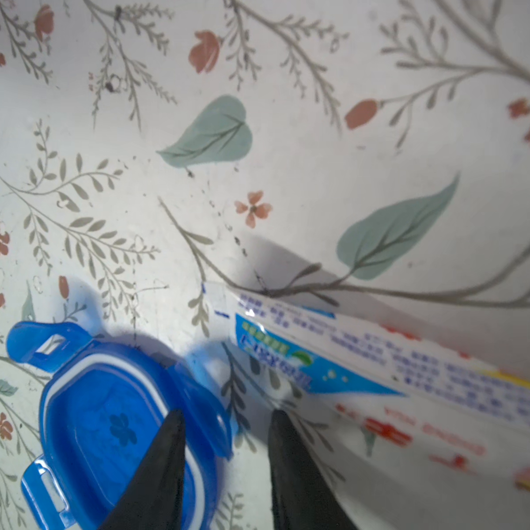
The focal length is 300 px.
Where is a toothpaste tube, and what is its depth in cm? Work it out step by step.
Location: (437, 402)
Opposite edges: (410, 450), (448, 349)
Apparent span = sqrt((448 - 410)^2 + (450 - 349)^2) = 108 px
Real span: about 2.4 cm
Depth = focal length * real span / apparent span = 300 * 2.4 / 108 = 6.7 cm
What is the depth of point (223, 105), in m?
0.095
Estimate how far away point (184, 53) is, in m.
0.099
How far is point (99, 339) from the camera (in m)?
0.127
